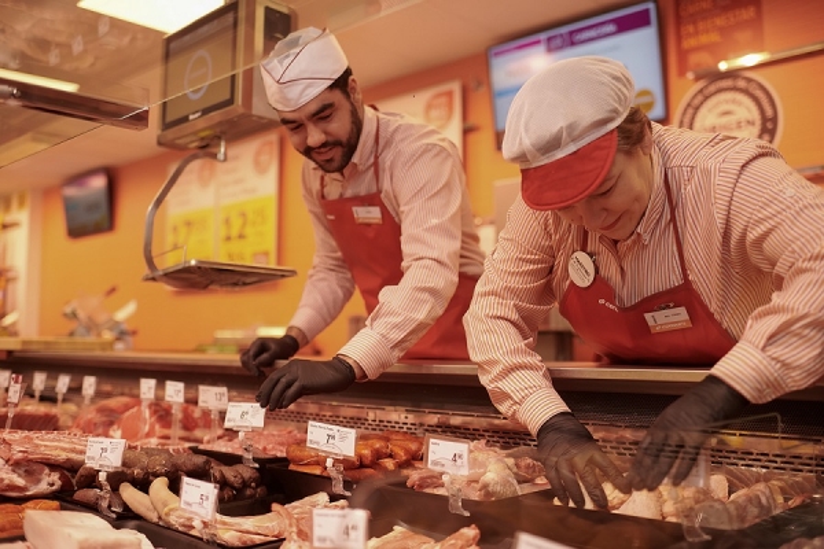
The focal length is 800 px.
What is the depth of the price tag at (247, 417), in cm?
244.5
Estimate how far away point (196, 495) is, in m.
1.881
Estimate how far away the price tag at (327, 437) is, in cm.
206.2
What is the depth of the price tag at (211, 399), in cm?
298.6
